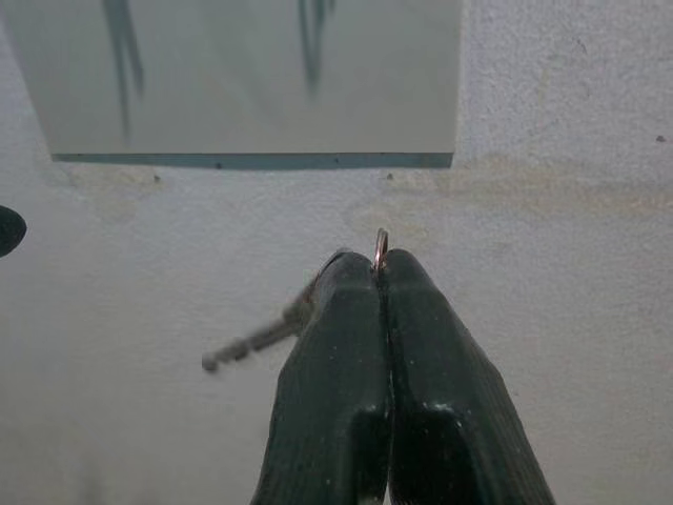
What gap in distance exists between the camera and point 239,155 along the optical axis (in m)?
0.262

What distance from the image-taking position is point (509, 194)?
230mm

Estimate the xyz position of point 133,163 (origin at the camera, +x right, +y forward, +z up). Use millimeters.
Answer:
(-136, 286, 56)

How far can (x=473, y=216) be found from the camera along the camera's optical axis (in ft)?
0.792

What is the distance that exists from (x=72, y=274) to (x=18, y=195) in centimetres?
7.2

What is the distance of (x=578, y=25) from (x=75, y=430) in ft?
1.872

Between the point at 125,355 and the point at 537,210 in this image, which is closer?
the point at 537,210

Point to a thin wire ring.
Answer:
[380, 247]

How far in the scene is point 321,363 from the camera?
6.2cm

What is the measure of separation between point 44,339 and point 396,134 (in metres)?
0.388

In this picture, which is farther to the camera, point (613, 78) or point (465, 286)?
point (465, 286)

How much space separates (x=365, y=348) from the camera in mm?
64

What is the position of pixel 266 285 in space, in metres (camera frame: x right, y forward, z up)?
(-0.049, 0.304, -0.027)

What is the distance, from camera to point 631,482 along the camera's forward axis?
0.297 metres

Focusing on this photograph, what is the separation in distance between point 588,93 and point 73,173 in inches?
12.76

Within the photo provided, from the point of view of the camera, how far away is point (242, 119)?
0.249m

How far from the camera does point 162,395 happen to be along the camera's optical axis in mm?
396

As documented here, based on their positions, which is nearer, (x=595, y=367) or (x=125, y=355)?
(x=595, y=367)
